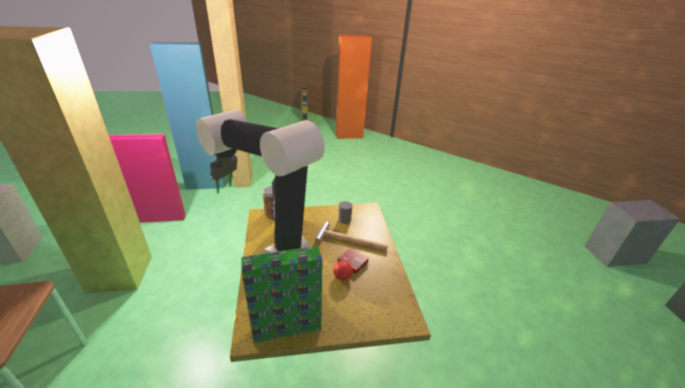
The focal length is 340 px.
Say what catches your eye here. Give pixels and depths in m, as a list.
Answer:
- box (283, 293): 0.913 m
- cylinder (345, 212): 1.444 m
- hammer (347, 238): 1.370 m

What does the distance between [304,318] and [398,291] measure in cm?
36.0

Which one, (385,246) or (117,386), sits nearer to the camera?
(385,246)

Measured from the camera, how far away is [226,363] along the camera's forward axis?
1.770m

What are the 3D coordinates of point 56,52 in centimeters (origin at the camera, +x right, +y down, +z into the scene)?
(-123.2, -60.8, 147.7)

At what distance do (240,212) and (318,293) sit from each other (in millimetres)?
2037

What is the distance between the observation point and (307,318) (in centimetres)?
99.6

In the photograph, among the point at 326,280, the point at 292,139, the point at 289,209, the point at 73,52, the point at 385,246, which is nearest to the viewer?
the point at 292,139

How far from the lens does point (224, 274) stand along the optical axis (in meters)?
2.269

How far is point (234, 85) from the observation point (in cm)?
263.9

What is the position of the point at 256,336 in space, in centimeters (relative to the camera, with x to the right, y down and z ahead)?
(-24.7, 40.9, 98.3)

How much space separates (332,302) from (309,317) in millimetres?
147

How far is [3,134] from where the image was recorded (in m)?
1.515

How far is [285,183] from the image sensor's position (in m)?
0.855

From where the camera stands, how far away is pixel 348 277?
118.6 centimetres

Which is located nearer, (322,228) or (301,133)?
(301,133)

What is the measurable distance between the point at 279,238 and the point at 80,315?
5.718 ft

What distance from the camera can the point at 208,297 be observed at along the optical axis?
2106mm
